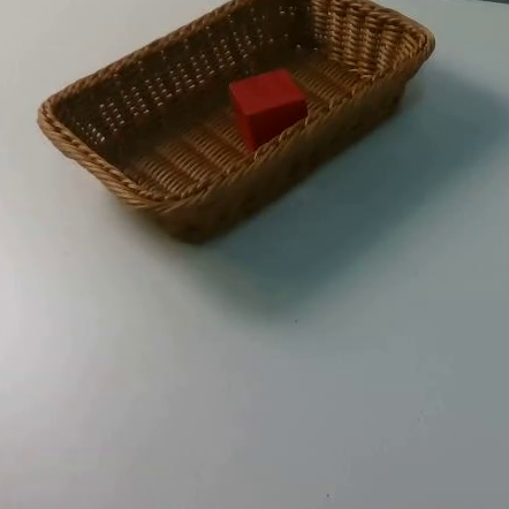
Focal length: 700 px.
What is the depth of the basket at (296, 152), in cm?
57.6
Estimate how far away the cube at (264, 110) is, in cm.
56.4
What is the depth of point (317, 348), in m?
0.457
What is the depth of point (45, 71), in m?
0.689
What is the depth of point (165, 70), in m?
0.607
